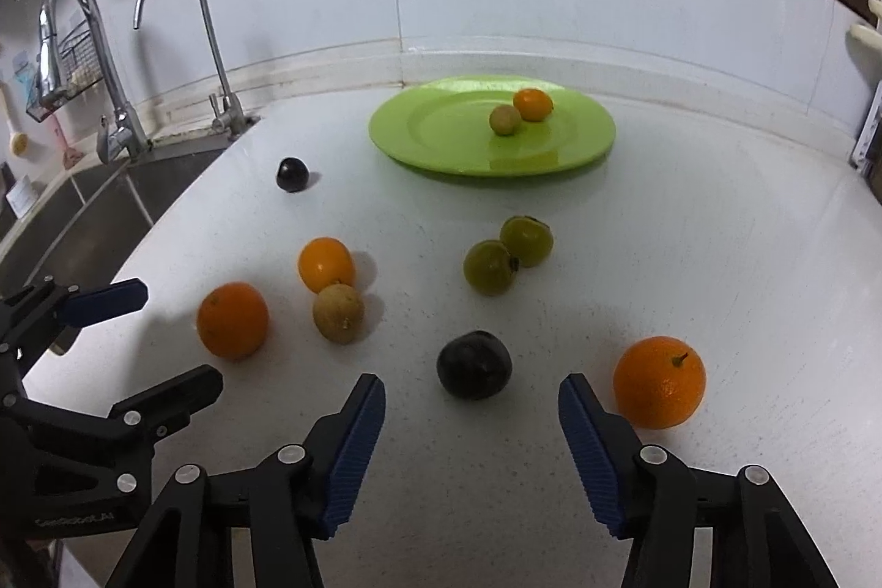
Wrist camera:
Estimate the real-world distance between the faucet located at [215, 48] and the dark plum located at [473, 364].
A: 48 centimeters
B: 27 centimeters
A
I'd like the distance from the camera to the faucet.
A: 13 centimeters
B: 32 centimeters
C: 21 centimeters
B
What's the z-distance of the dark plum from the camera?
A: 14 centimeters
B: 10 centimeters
A
